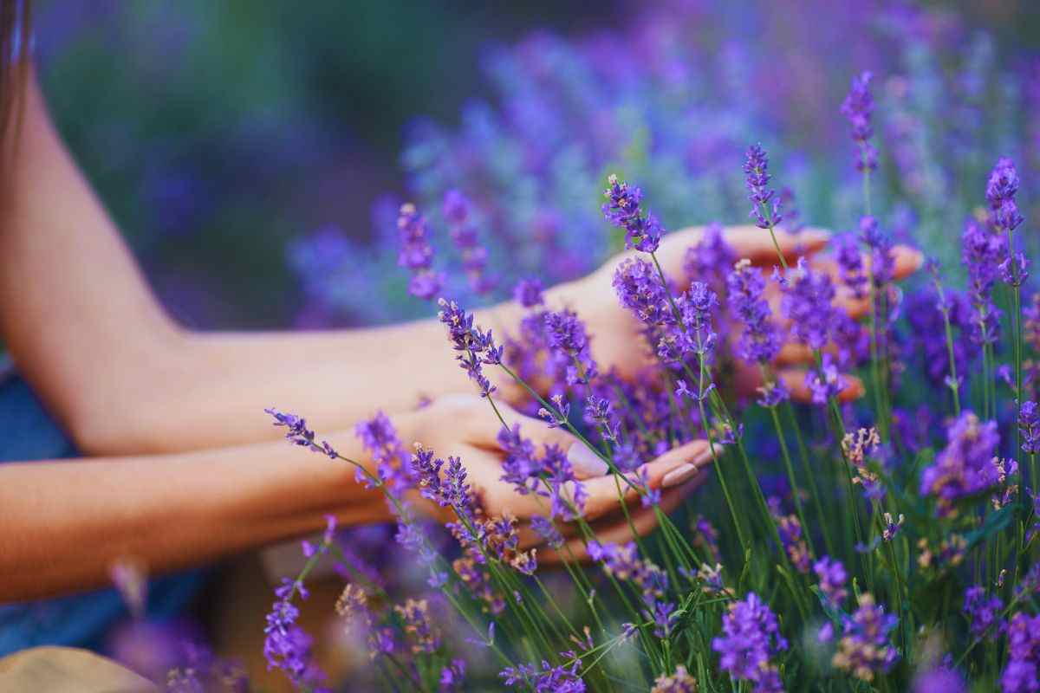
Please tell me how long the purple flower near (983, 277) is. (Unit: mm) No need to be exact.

That's around 55 mm.

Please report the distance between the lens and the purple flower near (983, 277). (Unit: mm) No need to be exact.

It's roughly 677 mm from the lens.

